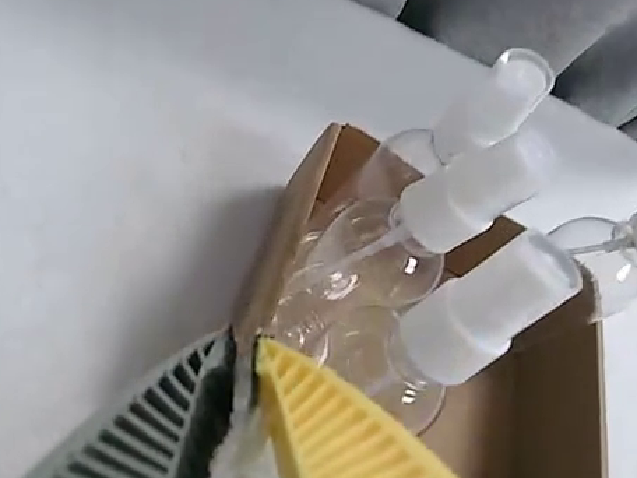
Ranking pixel (266, 92) and the box at (558, 450) by depth, the farther comes out as pixel (266, 92).
Ranking pixel (606, 164) and pixel (201, 351) by depth, the farther comes out as pixel (606, 164).
Ranking pixel (84, 397) and pixel (612, 162) by depth, the farther comes out as pixel (612, 162).
Ranking pixel (48, 443) and pixel (41, 58) by depth, the farther comes out as pixel (41, 58).
